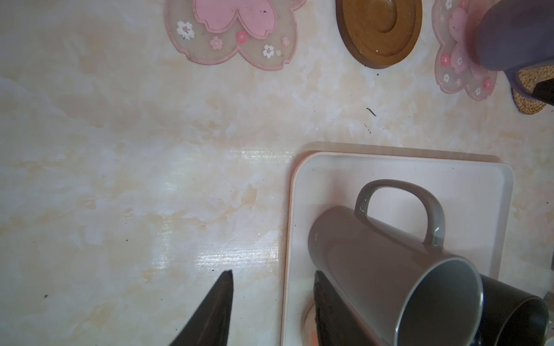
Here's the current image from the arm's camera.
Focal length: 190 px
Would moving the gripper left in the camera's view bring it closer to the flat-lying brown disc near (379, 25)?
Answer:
No.
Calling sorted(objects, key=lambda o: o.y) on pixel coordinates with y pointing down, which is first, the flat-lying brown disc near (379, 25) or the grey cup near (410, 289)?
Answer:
The flat-lying brown disc.
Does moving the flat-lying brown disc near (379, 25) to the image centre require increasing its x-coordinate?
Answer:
No.
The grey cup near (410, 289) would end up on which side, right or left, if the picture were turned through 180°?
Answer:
Left.
